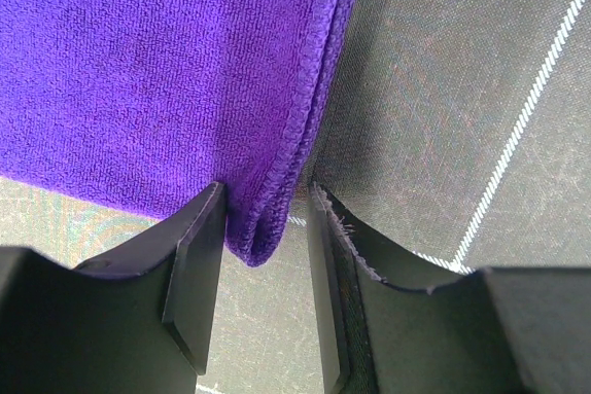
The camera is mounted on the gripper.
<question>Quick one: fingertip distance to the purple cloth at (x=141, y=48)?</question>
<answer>approx. 2.6 inches</answer>
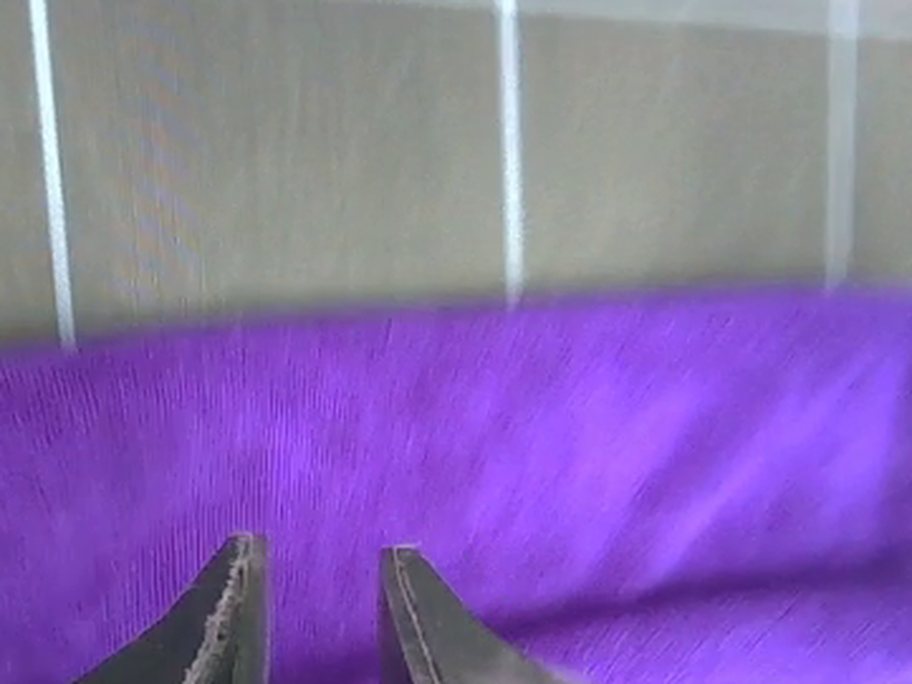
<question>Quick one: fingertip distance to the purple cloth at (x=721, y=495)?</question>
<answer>approx. 5.3 inches</answer>
